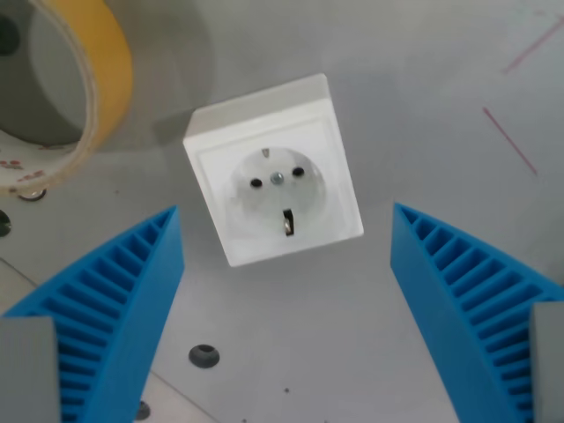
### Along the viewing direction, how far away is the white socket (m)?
0.214m.

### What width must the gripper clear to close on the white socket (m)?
It's about 0.060m across.

